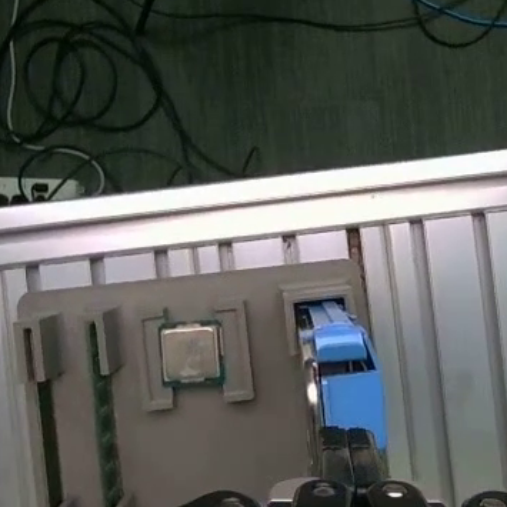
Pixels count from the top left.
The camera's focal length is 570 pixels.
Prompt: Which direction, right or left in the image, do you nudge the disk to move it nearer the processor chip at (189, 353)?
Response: left

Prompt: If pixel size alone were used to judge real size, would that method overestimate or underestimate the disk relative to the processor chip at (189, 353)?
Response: overestimate

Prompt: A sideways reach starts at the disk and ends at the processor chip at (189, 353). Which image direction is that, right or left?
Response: left

